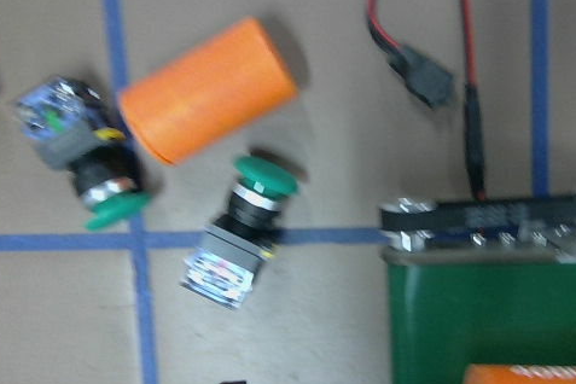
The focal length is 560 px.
The orange cylinder seen at (x=232, y=79): how long, in inches?
Answer:
3.3 inches.
What gripper opening do I need for the orange cylinder seen at (x=232, y=79), in inches?
Answer:
1.8 inches.
depth from camera for the orange cylinder seen at (x=232, y=79)
Report lengths in inches.
Answer:
10.9 inches.
